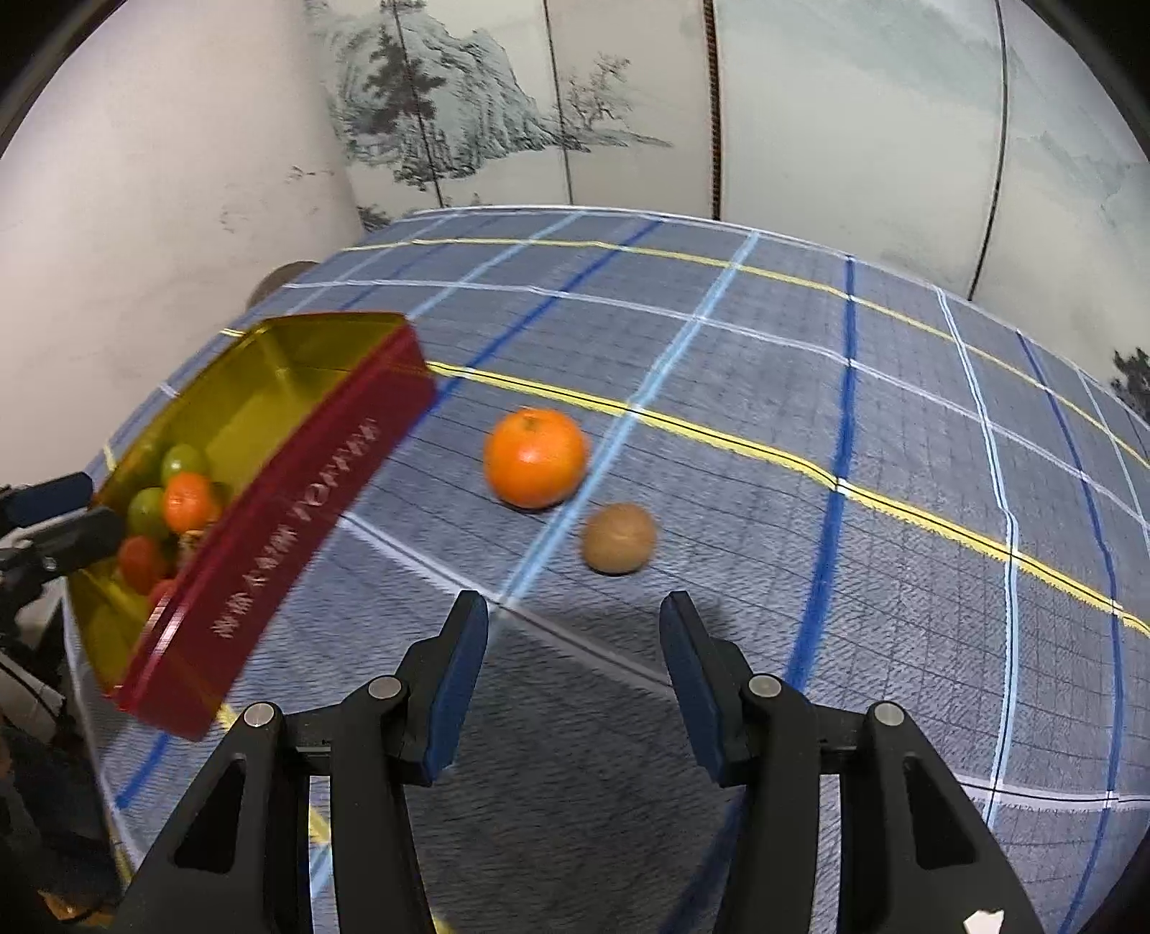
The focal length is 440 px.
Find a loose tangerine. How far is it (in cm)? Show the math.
Location: (536, 457)
Edge pixels: (483, 458), (587, 461)
Size in pixels = sqrt((587 - 483)^2 + (461 - 458)^2) = 104 px
True size ≈ 4.0 cm
Depth = focal length * true size / size in pixels = 440 * 4.0 / 104 = 16.9 cm
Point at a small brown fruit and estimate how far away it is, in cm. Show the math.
Location: (619, 538)
Edge pixels: (580, 539), (657, 539)
Size in pixels = 657 - 580 = 77 px
True size ≈ 2.6 cm
Depth = focal length * true size / size in pixels = 440 * 2.6 / 77 = 14.9 cm
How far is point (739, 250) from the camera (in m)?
0.346
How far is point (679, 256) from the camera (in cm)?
33.9
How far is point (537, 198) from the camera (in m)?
1.024
